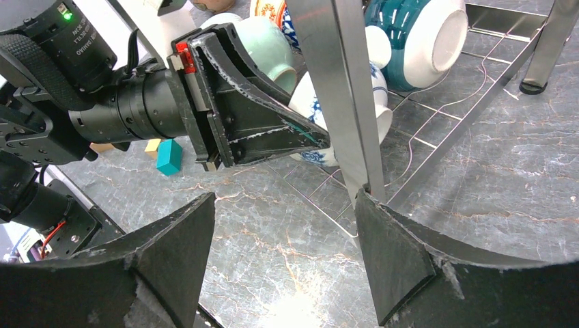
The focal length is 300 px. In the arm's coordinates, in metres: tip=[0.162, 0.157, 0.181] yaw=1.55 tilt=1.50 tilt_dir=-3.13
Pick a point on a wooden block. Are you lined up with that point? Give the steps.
Wooden block: at (169, 148)
Where the gripper would land if lowered vertically: (349, 279)
Gap right in the picture ≈ -0.245 m
Gap up in the picture ≈ 0.203 m
Picture right, in the arm's axes = (cos(yaw), sin(yaw)) = (cos(1.55), sin(1.55)) = (0.021, 1.000)
Picture up, in the arm's axes = (-sin(yaw), cos(yaw)) = (-1.000, 0.021)
Move = gap right * picture right + gap up * picture up = -0.245 * (0.021, 1.000) + 0.203 * (-1.000, 0.021) = (-0.208, -0.241) m
New position = tip + move = (0.162, 0.157) + (-0.208, -0.241) = (-0.046, -0.084) m
Length of the move = sqrt((-0.208)^2 + (-0.241)^2) = 0.318 m
Lined up (within 0.02 m)? 0.318 >= 0.02, so no
